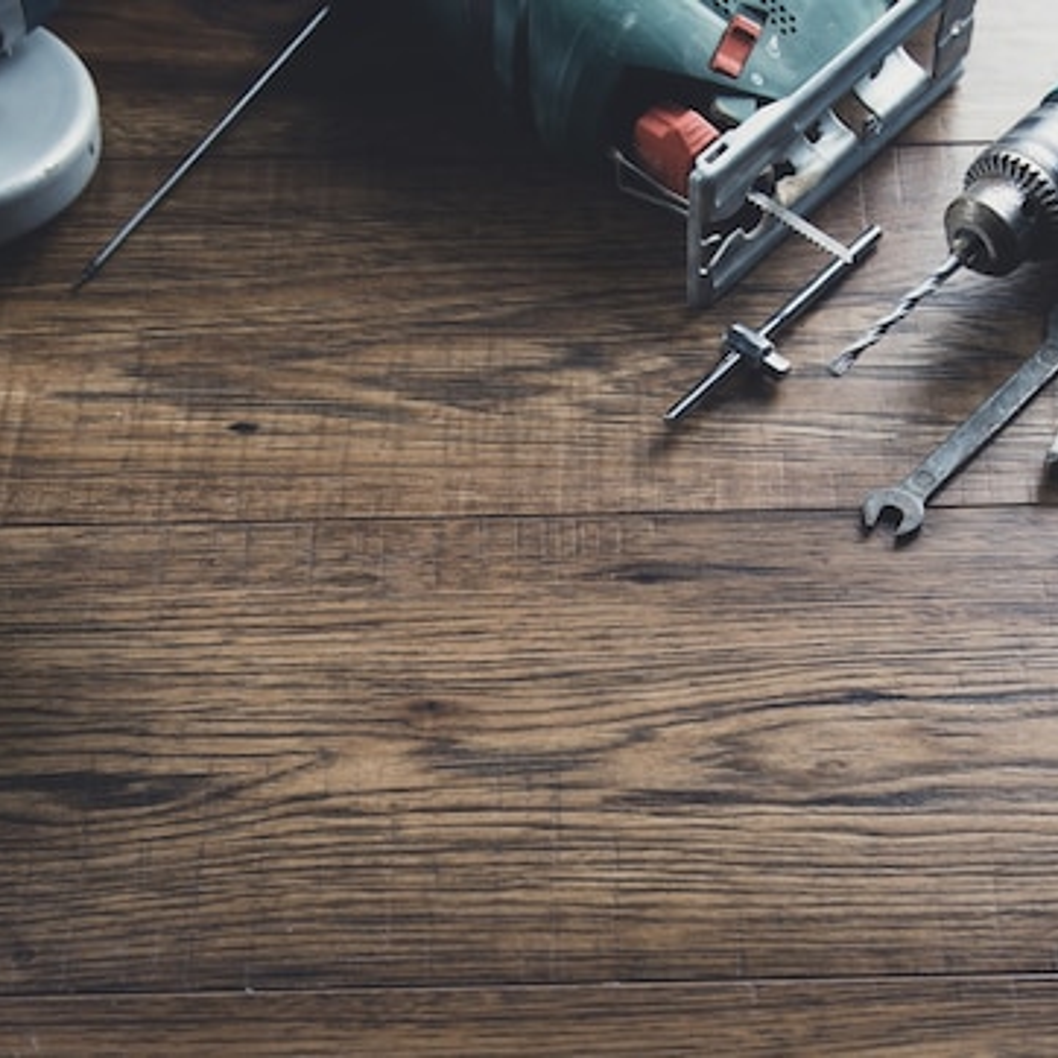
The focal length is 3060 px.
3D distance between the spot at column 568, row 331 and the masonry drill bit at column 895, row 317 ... 12.9 cm.
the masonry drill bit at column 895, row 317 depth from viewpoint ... 120.2 cm.
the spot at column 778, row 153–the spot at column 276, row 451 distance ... 22.8 cm.
